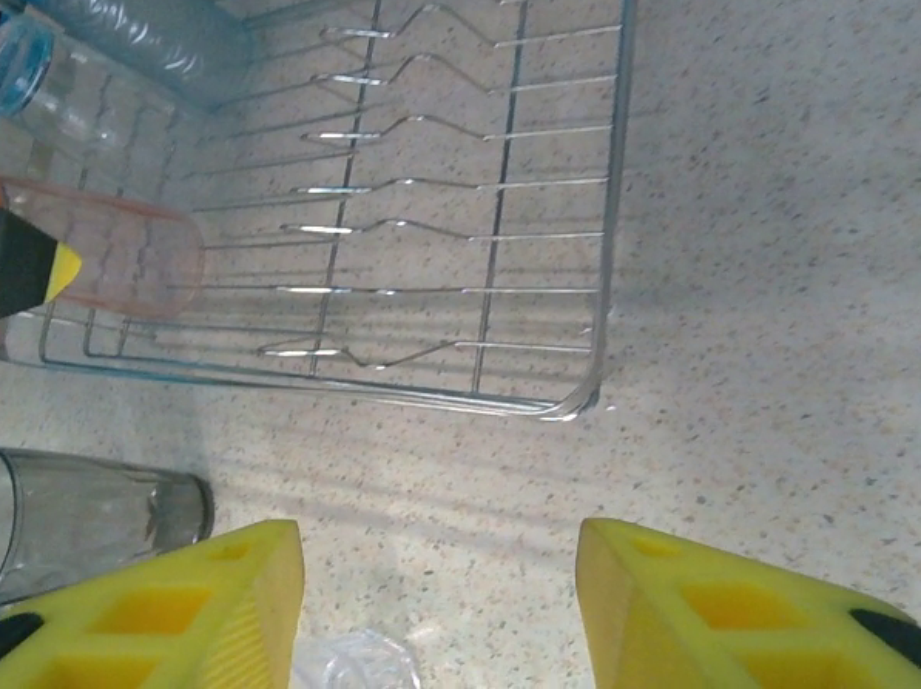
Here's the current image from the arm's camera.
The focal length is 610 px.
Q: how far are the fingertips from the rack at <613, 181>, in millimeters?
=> Around 282 millimeters, I'd say.
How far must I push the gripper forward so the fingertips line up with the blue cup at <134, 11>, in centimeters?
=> 36.5 centimeters in the pointing direction.
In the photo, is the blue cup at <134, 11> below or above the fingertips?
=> In the photo, the blue cup at <134, 11> is above the fingertips.
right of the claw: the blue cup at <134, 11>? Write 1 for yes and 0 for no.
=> 0
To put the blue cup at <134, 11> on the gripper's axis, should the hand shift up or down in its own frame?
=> The gripper should go up.
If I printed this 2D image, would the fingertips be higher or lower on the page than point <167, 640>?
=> The fingertips are higher in the 2D image.
